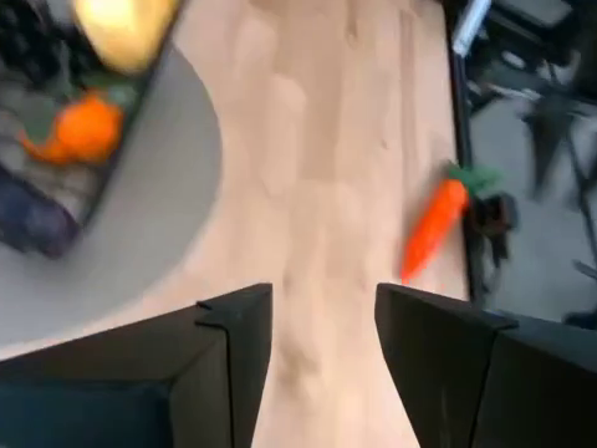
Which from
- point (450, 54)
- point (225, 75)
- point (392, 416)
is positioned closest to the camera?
point (392, 416)

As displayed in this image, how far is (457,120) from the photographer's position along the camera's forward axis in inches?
27.03

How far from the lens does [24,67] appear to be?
1.134 feet

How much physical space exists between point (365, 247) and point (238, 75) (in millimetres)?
274

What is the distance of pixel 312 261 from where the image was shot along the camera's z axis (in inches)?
17.49

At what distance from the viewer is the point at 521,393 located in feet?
0.177

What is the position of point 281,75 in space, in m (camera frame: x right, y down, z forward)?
(-0.024, -0.206, 0.557)

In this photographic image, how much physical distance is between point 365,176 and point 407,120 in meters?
0.165

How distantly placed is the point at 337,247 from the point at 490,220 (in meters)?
0.230

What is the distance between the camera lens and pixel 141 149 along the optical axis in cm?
40.9

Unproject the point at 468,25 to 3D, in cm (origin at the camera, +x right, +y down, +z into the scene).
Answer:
(31.2, -36.5, 74.5)

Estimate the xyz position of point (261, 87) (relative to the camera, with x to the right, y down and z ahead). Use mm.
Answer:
(-49, -179, 529)

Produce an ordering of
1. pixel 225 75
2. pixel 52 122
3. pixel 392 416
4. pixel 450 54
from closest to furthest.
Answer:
pixel 52 122, pixel 392 416, pixel 225 75, pixel 450 54

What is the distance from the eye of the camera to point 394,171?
0.575 metres

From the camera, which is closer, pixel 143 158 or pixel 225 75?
pixel 143 158

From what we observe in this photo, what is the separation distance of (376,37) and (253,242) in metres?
0.483

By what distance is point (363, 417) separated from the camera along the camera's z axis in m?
0.390

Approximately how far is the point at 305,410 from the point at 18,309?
10.00 inches

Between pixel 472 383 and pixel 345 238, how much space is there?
1.368 feet

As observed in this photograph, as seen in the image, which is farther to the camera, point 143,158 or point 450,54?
point 450,54

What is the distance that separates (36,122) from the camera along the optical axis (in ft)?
1.059

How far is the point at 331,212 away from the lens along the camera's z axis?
0.488m

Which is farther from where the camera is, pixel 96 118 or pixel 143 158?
pixel 143 158
